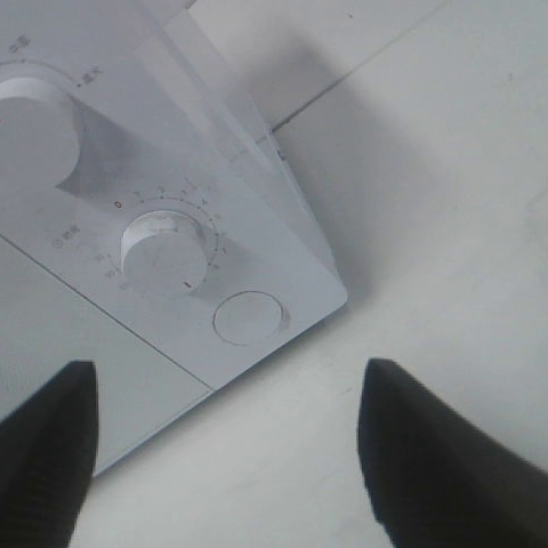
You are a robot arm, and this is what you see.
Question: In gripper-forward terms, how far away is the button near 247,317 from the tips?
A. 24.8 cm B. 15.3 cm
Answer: B.

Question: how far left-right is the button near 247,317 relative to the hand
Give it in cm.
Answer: Right 1.4 cm.

